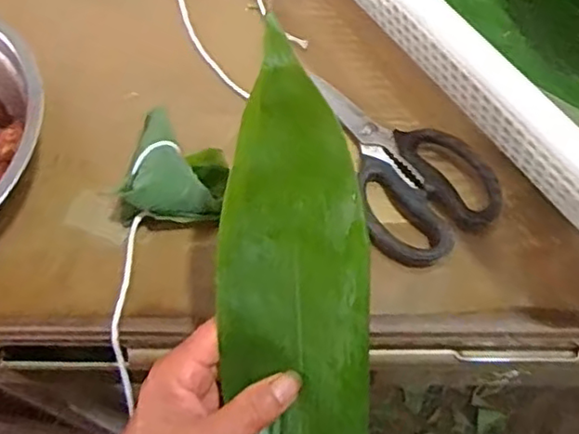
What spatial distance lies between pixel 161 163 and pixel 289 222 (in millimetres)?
112

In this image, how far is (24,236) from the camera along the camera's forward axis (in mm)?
445

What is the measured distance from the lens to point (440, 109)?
46.3 cm

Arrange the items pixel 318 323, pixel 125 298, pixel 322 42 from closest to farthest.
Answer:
pixel 318 323 < pixel 125 298 < pixel 322 42

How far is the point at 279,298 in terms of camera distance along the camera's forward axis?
354 mm

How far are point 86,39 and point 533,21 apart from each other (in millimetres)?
346

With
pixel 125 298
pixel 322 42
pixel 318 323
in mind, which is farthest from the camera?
pixel 322 42

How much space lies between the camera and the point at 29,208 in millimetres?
451

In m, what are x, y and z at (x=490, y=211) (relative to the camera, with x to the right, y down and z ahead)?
(0.134, -0.005, 0.420)

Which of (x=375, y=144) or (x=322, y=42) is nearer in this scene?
(x=375, y=144)

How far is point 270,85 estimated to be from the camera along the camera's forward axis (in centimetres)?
31.6

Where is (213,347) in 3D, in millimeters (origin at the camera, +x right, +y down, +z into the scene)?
(-40, 68, 354)

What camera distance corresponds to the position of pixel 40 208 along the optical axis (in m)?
0.451

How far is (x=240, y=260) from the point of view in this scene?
0.348 metres

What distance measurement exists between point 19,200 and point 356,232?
247 mm

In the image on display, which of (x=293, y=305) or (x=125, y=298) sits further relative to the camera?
(x=125, y=298)

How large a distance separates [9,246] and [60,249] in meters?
0.034

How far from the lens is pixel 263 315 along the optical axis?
354 millimetres

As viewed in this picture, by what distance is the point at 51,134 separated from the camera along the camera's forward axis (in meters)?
0.473

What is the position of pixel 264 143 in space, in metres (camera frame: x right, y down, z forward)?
(-0.012, -0.039, 0.330)

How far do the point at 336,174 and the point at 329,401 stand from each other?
0.398ft

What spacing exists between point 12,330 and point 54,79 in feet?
0.603
